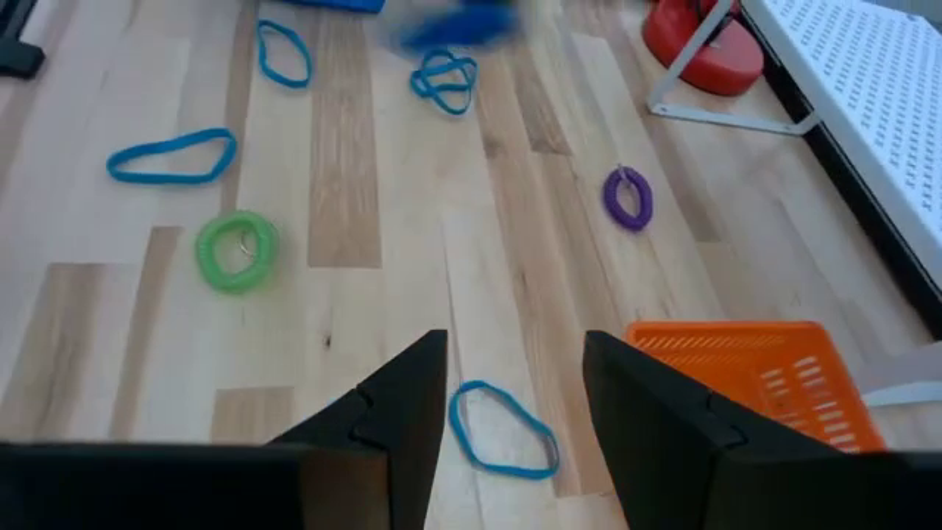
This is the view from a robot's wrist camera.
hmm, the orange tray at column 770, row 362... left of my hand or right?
right
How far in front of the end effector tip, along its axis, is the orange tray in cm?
19.2
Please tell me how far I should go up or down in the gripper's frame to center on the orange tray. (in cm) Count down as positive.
+12.2
